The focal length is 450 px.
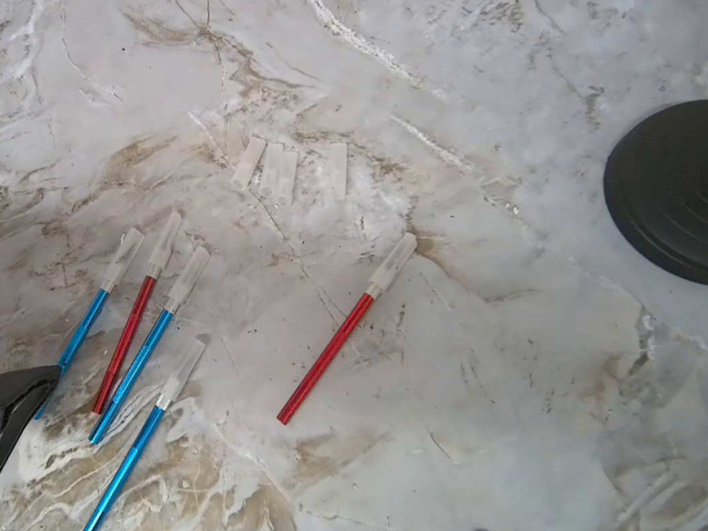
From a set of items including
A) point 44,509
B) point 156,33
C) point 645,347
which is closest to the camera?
point 44,509

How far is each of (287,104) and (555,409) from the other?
10.51 inches

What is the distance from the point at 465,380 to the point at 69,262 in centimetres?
28.7

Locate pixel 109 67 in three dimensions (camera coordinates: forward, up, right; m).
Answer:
(0.373, 0.164, -0.216)

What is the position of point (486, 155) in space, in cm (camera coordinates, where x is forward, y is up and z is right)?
(35.4, 7.0, 8.5)

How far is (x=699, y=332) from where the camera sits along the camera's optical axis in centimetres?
31.5

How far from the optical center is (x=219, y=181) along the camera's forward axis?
13.26 inches

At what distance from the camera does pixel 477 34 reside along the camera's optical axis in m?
0.393

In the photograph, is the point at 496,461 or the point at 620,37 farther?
the point at 620,37

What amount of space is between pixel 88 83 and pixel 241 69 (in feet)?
0.452

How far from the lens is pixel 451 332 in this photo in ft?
1.001

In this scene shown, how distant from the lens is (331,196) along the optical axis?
1.104 feet

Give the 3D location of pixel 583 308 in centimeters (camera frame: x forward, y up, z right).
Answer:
(31.6, -2.6, 13.2)

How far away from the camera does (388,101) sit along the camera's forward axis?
1.208 ft

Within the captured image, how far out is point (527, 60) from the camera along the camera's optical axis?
1.264ft

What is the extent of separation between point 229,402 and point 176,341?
5.4 centimetres

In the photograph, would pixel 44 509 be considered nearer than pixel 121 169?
Yes

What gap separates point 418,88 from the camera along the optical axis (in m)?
0.373

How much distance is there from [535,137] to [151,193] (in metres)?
0.278

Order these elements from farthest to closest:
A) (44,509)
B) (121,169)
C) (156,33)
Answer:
(156,33) > (121,169) > (44,509)

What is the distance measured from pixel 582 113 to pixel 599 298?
0.126 m

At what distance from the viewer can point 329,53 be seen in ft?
1.260

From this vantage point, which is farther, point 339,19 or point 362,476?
point 339,19
